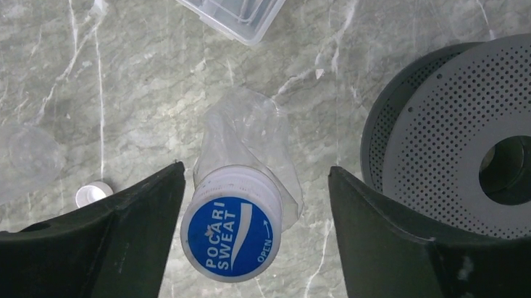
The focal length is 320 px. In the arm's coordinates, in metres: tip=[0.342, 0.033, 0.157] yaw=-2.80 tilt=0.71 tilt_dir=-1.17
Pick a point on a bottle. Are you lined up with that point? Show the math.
Bottle: at (9, 157)
Spot straight below the gripper: (255, 171)
Offset right in the image ≈ -0.258 m
Offset up in the image ≈ -0.031 m (measured parallel to the ground, though from here the point appears above the landing spot)
Image right, in the arm's axes = (cos(yaw), sin(yaw)) = (cos(-2.80), sin(-2.80)) = (-0.942, -0.335)
Image up, in the arm's axes = (-sin(yaw), cos(yaw)) = (0.335, -0.942)
Move = offset right × image right + offset up × image up = -0.258 × (-0.942, -0.335) + (-0.031) × (0.335, -0.942) = (0.233, 0.116) m
Goal = tip + move = (0.342, 0.033) + (0.233, 0.116) = (0.575, 0.149) m
Distance to move = √(0.233² + 0.116²) = 0.260 m
Lined up (within 0.02 m)? 0.260 ≥ 0.02, so no
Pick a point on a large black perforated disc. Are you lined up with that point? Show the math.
Large black perforated disc: at (490, 100)
Spot straight below the gripper: (255, 171)
Offset right in the image ≈ 0.160 m
Offset up in the image ≈ 0.027 m
Image right, in the arm's axes = (cos(yaw), sin(yaw)) = (cos(-2.80), sin(-2.80)) = (-0.942, -0.335)
Image up, in the arm's axes = (-sin(yaw), cos(yaw)) = (0.335, -0.942)
Move = offset right × image right + offset up × image up = 0.160 × (-0.942, -0.335) + 0.027 × (0.335, -0.942) = (-0.142, -0.079) m
Goal = tip + move = (0.342, 0.033) + (-0.142, -0.079) = (0.200, -0.046) m
Distance to move = √((-0.142)² + (-0.079)²) = 0.162 m
Lined up (within 0.02 m)? 0.162 ≥ 0.02, so no
